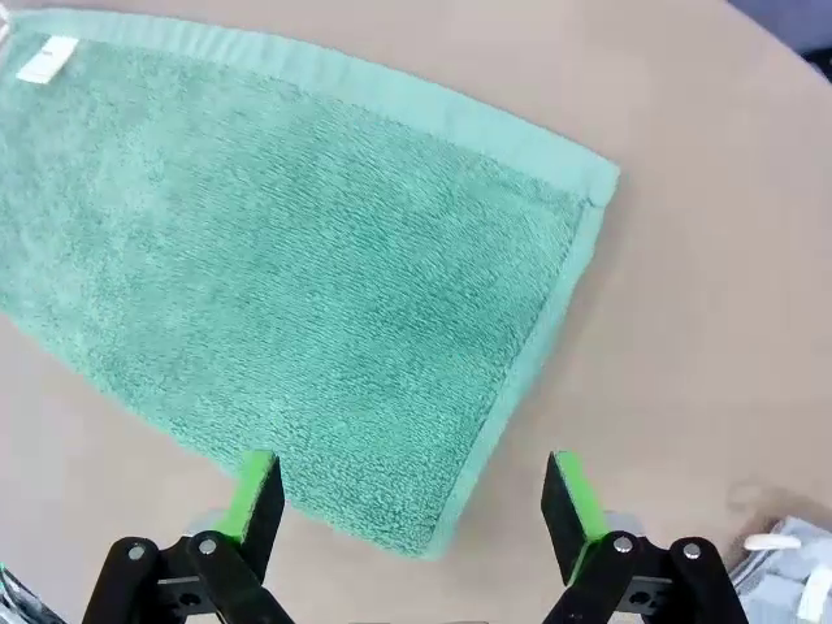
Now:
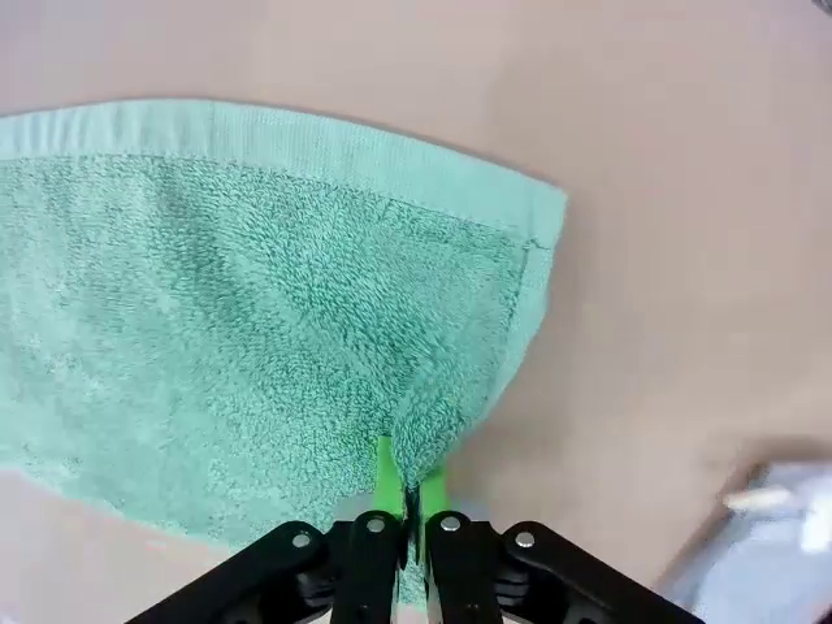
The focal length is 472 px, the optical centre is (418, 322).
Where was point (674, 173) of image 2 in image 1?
[699, 194]
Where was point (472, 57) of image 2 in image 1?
[568, 77]
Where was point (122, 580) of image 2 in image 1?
[96, 496]
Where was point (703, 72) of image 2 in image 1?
[731, 125]
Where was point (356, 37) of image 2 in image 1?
[489, 41]
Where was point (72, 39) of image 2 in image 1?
out of view
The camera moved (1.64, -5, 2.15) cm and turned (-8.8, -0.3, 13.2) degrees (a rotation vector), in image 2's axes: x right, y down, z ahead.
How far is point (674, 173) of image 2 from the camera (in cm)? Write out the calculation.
Same point in image 1: (699, 194)
Lens distortion: too large to triangulate
Estimated depth: about 11.7 cm
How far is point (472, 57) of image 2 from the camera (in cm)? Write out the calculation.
Same point in image 1: (568, 77)
Lens distortion: too large to triangulate
Estimated depth: about 11.0 cm
